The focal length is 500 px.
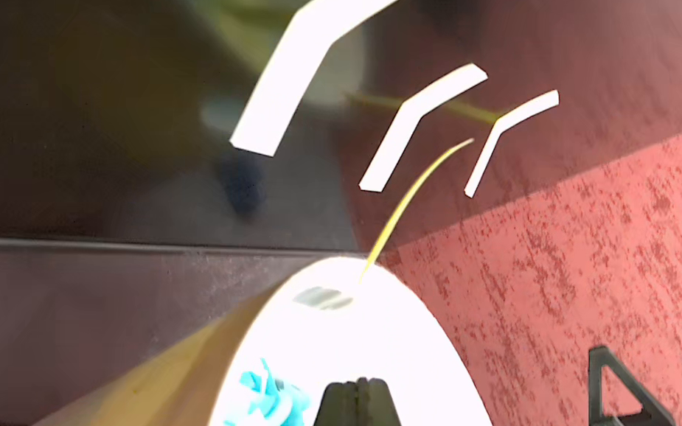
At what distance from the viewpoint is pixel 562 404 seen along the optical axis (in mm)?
789

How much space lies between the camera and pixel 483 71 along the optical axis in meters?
0.208

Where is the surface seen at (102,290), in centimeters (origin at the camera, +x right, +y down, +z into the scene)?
(-21.4, 6.1, 47.2)

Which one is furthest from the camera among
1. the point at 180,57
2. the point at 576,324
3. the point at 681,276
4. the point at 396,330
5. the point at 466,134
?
the point at 576,324

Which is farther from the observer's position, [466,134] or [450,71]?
[466,134]

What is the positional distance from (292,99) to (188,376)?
10.5 centimetres

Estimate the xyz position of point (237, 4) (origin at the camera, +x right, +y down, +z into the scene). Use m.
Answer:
(-0.028, -0.053, 0.127)

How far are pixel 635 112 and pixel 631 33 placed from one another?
0.147 m

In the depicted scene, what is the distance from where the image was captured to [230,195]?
0.264 m

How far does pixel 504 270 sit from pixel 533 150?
51.5cm

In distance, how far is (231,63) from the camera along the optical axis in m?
0.153

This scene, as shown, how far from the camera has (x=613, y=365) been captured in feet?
1.400

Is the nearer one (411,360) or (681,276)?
(411,360)

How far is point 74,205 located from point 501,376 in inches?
29.80

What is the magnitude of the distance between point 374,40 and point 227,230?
7.61 inches

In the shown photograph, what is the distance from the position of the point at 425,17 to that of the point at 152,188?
142mm

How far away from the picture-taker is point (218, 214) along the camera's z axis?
0.939ft

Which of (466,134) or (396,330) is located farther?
(396,330)

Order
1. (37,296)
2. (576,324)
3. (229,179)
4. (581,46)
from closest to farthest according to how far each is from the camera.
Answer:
(581,46) < (229,179) < (37,296) < (576,324)

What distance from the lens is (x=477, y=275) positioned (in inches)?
33.89

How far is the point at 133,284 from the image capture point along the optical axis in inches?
19.76

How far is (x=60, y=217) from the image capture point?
0.751 feet

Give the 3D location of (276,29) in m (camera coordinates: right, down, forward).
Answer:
(-0.019, -0.051, 0.141)
